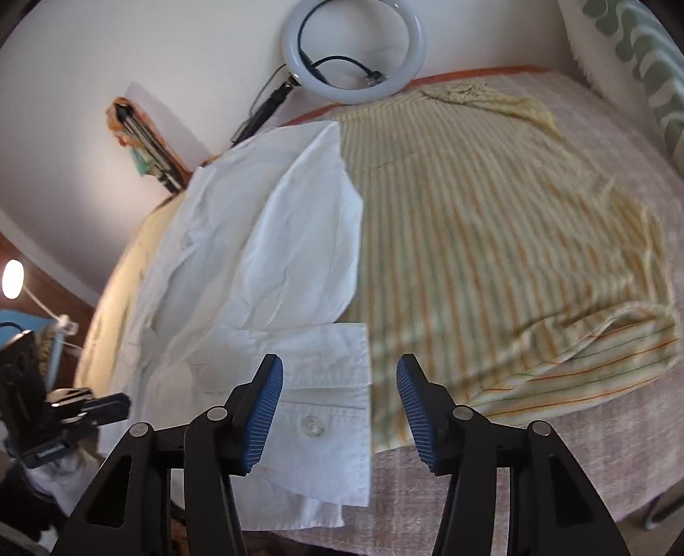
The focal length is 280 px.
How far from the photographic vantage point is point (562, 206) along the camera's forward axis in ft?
0.520

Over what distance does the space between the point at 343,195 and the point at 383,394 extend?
17.4 cm

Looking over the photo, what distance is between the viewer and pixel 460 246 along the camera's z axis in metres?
0.181

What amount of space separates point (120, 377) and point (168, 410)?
12.4 centimetres

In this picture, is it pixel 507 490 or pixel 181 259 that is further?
pixel 181 259

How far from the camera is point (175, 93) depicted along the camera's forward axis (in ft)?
1.424

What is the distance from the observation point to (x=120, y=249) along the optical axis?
87.6 cm

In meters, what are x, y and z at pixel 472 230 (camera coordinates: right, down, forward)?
(0.094, -0.035, 0.182)

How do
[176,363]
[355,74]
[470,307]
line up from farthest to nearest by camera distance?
[355,74] → [176,363] → [470,307]

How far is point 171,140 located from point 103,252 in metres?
0.753

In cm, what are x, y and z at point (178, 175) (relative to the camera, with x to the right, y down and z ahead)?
(-40.7, -26.1, 57.3)

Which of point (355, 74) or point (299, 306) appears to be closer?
point (299, 306)

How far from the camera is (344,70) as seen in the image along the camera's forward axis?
1.333 ft

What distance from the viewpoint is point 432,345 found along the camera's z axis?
6.09 inches

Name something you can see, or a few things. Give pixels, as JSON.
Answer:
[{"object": "plain white wall", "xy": [119, 43]}, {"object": "ring light", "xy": [354, 46]}, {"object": "lit lamp", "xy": [13, 272]}]

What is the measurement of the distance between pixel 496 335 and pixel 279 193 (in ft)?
0.835

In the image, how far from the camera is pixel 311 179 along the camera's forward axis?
0.976 feet

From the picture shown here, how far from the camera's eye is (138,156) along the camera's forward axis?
1.622ft
